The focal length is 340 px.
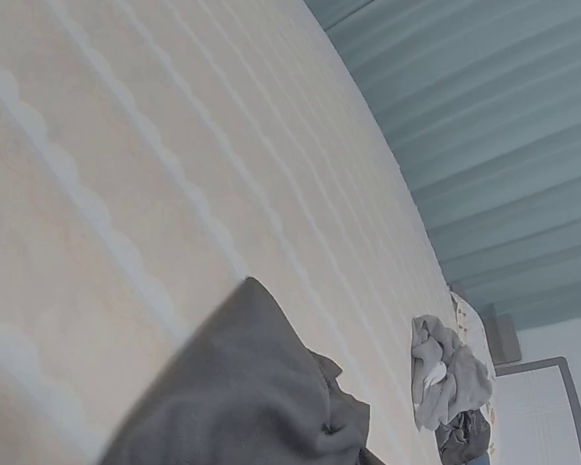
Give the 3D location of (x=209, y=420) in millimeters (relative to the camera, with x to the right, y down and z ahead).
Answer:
(-38, 94, 151)

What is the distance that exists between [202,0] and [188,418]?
1.507 feet

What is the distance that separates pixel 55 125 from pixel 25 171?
3.8 cm

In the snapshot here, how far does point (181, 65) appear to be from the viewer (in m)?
0.28

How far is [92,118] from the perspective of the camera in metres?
0.18

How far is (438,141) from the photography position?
4.918ft

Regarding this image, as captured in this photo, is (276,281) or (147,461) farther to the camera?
(276,281)

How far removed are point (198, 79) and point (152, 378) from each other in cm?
26.1

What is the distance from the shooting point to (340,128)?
676 millimetres

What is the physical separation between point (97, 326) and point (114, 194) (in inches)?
2.98

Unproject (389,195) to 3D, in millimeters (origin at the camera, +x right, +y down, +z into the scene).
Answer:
(243, -95, 868)

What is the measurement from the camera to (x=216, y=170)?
263 mm

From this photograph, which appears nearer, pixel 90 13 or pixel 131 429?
pixel 131 429

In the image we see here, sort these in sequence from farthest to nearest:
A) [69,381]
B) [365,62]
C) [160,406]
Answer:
[365,62] > [160,406] > [69,381]

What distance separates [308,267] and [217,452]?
209 millimetres

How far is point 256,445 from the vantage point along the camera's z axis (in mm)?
166

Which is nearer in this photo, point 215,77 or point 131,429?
point 131,429

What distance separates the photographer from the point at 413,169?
1578 mm

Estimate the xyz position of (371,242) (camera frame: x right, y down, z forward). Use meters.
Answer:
(0.128, 0.014, 0.556)

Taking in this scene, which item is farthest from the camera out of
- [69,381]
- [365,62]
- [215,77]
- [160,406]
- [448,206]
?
[448,206]

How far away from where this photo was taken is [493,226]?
1.56 m

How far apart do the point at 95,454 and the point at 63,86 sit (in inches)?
7.86

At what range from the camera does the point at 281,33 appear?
0.64 meters
